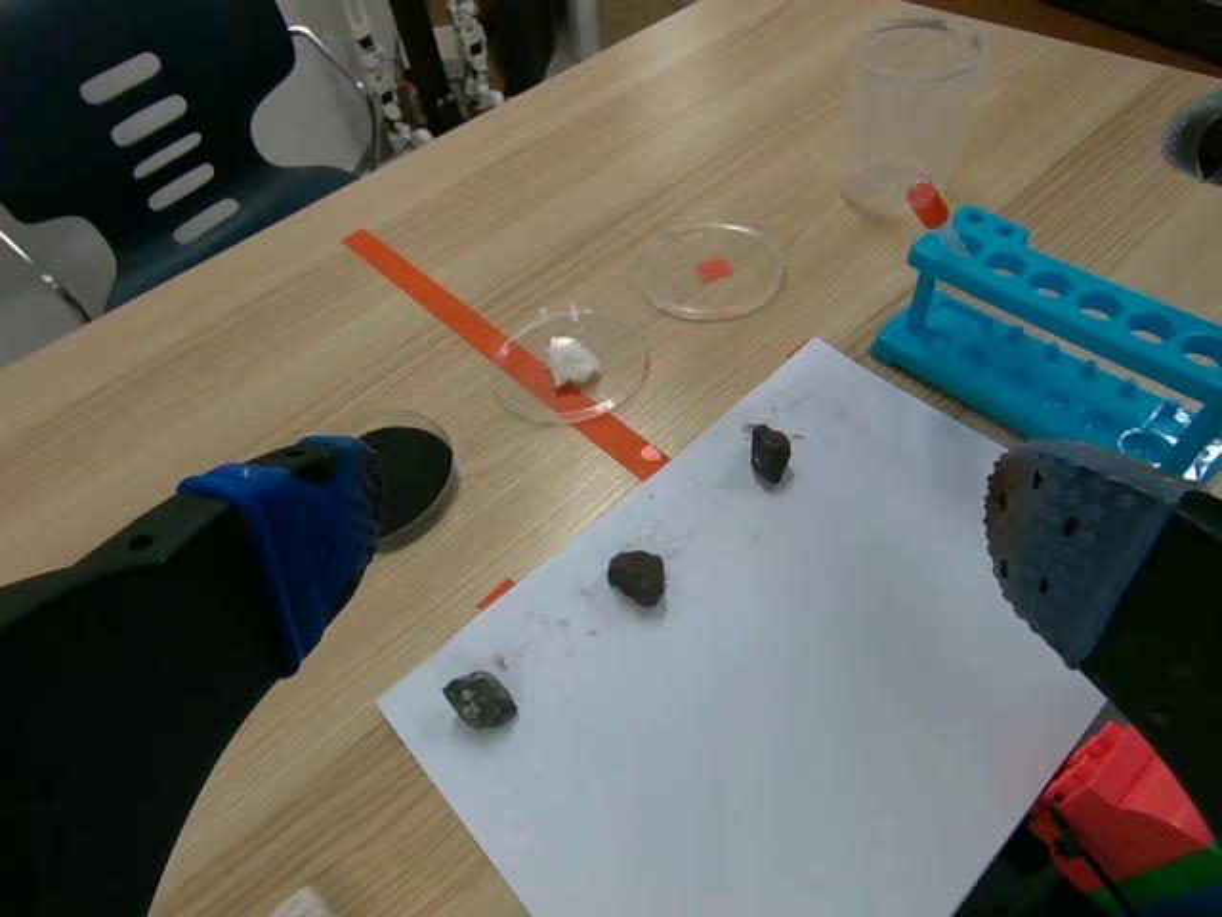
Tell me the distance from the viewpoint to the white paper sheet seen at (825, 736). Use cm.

About 29 centimeters.

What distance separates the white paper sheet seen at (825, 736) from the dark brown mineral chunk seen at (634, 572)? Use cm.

About 10 centimeters.

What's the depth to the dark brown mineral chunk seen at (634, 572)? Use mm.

About 329 millimeters.

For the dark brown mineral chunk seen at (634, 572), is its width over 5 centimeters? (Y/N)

N.

